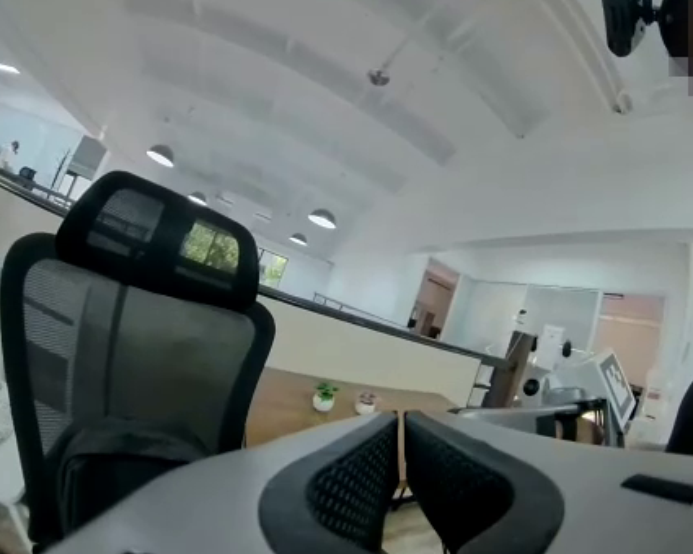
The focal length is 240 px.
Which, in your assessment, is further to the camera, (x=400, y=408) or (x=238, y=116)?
(x=238, y=116)

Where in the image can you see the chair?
(132, 352)

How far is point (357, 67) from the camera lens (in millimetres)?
2464

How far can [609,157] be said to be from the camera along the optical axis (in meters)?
1.199

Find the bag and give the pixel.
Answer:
[116, 463]

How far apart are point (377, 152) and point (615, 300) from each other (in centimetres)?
428.0

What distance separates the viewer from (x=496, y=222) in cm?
222.4

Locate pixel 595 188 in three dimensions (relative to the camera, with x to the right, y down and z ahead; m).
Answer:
(1.909, -0.759, 1.284)

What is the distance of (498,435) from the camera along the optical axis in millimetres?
64

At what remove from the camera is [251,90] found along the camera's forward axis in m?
3.160

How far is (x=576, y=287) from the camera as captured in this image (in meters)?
2.691

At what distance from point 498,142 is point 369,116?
68.74 inches

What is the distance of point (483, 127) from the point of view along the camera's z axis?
2477 millimetres

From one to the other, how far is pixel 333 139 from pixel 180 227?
384.0cm

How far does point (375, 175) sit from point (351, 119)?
1.077 m

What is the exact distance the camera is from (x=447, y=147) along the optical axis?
309.2cm

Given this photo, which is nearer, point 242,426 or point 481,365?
point 242,426

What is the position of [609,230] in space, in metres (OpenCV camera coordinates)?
(1.829, -0.377, 1.141)

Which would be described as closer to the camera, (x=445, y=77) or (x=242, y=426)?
(x=242, y=426)
